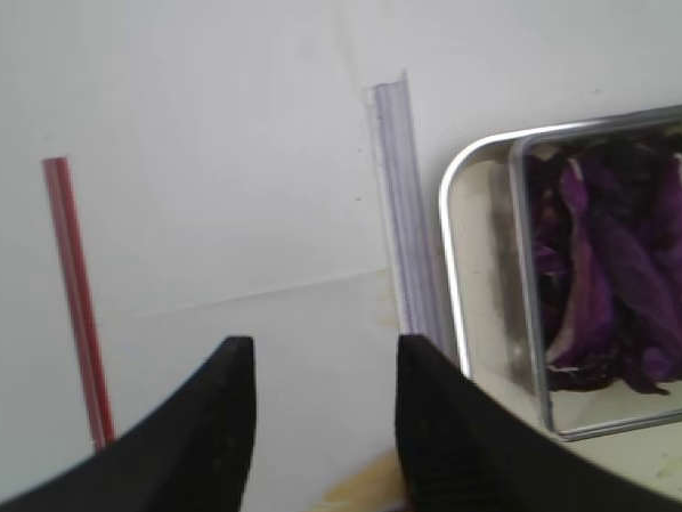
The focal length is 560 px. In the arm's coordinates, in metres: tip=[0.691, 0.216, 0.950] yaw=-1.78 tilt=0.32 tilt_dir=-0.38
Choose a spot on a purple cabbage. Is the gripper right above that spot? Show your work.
Purple cabbage: pixel (608, 275)
Going straight down, the gripper lands at: (303, 284)
Error right in the picture ≈ 0.139 m
Error up in the picture ≈ 0.007 m
Picture right, in the arm's axes = (cos(yaw), sin(yaw)) = (cos(-1.78), sin(-1.78)) = (-0.208, -0.978)
Picture up, in the arm's axes = (-sin(yaw), cos(yaw)) = (0.978, -0.208)
Move = error right × picture right + error up × picture up = 0.139 × (-0.208, -0.978) + 0.007 × (0.978, -0.208) = (-0.022, -0.137) m
Goal = tip + move = (0.691, 0.216) + (-0.022, -0.137) = (0.669, 0.079) m
Distance to move = √((-0.022)² + (-0.137)²) = 0.139 m
Lined up (within 0.02 m)? 0.139 ≥ 0.02, so no
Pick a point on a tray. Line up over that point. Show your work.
Tray: pixel (451, 217)
Going straight down, the gripper lands at: (303, 284)
Error right in the picture ≈ 0.076 m
Error up in the picture ≈ 0.033 m
Picture right, in the arm's axes = (cos(yaw), sin(yaw)) = (cos(-1.78), sin(-1.78)) = (-0.208, -0.978)
Picture up, in the arm's axes = (-sin(yaw), cos(yaw)) = (0.978, -0.208)
Move = error right × picture right + error up × picture up = 0.076 × (-0.208, -0.978) + 0.033 × (0.978, -0.208) = (0.016, -0.081) m
Goal = tip + move = (0.691, 0.216) + (0.016, -0.081) = (0.707, 0.135) m
Distance to move = √(0.016² + (-0.081)²) = 0.083 m
Lined up before the move (within 0.02 m)? 0.083 ≥ 0.02, so no
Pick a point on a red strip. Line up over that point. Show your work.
Red strip: pixel (78, 295)
Going straight down, the gripper lands at: (303, 284)
Error right in the picture ≈ -0.113 m
Error up in the picture ≈ -0.004 m
Picture right, in the arm's axes = (cos(yaw), sin(yaw)) = (cos(-1.78), sin(-1.78)) = (-0.208, -0.978)
Picture up, in the arm's axes = (-sin(yaw), cos(yaw)) = (0.978, -0.208)
Move = error right × picture right + error up × picture up = -0.113 × (-0.208, -0.978) + (-0.004) × (0.978, -0.208) = (0.020, 0.111) m
Goal = tip + move = (0.691, 0.216) + (0.020, 0.111) = (0.711, 0.327) m
Distance to move = √(0.020² + 0.111²) = 0.113 m
Lined up before the move (within 0.02 m)? 0.113 ≥ 0.02, so no
